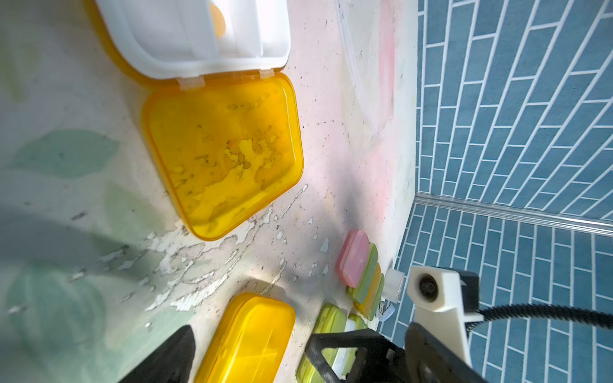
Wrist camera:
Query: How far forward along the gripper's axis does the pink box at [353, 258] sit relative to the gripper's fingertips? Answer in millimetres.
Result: 179 mm or so.
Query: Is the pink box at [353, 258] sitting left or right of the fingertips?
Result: The answer is right.
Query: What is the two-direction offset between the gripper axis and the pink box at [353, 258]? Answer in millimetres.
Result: Move 77 mm right and 114 mm down.
